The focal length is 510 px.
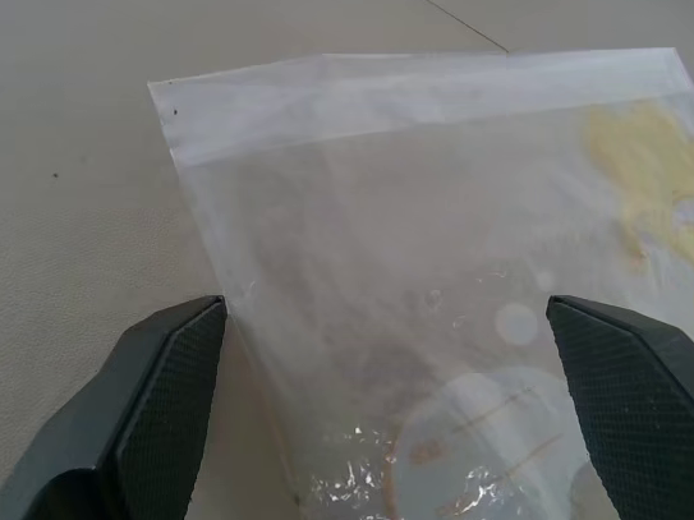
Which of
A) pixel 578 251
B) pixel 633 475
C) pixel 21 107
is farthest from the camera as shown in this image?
pixel 578 251

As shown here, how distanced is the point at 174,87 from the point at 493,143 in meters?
0.090

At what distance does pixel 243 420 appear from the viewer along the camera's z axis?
0.096m

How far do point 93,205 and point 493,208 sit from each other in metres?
0.100

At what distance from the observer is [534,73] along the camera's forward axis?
0.582 feet

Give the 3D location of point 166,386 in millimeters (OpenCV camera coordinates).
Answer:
(-26, 18, 71)

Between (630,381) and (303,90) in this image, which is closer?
(630,381)

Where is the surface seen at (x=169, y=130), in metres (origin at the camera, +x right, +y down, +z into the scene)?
(-0.041, -0.030, 0.116)

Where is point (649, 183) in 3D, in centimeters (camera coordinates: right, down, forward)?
(10.3, -2.6, 17.2)

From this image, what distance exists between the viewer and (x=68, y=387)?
0.295 ft

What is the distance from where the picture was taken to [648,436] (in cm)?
6.9

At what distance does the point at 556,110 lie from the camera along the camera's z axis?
17.1cm

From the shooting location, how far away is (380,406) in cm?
10.5

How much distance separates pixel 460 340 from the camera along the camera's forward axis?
0.390 ft

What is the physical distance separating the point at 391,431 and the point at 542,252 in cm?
7.0

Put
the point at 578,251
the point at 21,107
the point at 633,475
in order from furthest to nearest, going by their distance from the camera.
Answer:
the point at 578,251
the point at 21,107
the point at 633,475

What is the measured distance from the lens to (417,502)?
0.328 feet

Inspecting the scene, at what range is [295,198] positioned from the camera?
0.117 meters

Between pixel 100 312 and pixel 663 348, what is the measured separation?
3.81 inches

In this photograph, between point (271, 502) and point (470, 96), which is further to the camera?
point (470, 96)

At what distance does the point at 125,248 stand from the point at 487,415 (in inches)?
3.42

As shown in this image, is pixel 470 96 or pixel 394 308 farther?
pixel 470 96

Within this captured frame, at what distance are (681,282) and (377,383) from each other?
0.372 ft
